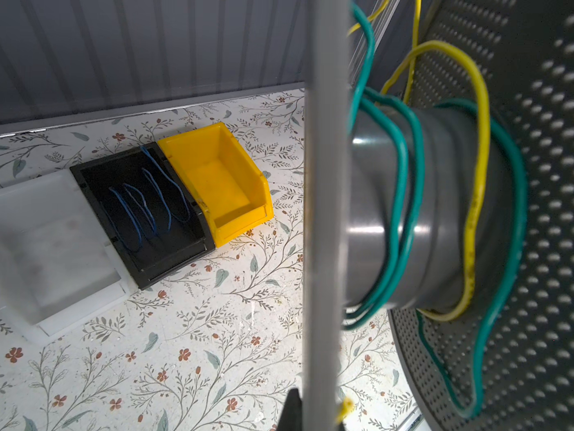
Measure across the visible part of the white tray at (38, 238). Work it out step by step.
True size ≈ 18.0 cm
Opposite edges: (9, 185), (76, 321)
Size in the image = √((76 - 9)² + (321 - 185)²) = 152 px
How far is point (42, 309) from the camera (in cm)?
36.9
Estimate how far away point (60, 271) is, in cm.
39.4
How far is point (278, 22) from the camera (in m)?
0.60
